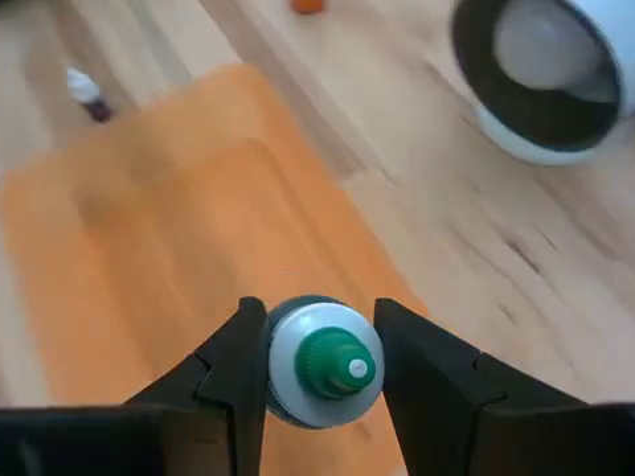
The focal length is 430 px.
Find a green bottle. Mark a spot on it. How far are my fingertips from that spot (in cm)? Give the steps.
Where the fingertips would meet: pixel (322, 314), depth: about 10.9 cm
Green bottle: pixel (319, 364), depth: about 8.6 cm
Forward = object depth - fingertip depth = 8.6 - 10.9 = -2.3 cm
Right of the fingertips: about -0.3 cm
Down from the fingertips: about 0.6 cm
Total distance = sqrt(forward^2 + right^2 + down^2) = sqrt((-2.3)^2 + (-0.3)^2 + 0.6^2) = 2.4 cm
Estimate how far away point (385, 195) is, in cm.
30.6
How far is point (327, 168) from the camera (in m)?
0.318
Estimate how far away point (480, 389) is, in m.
0.062
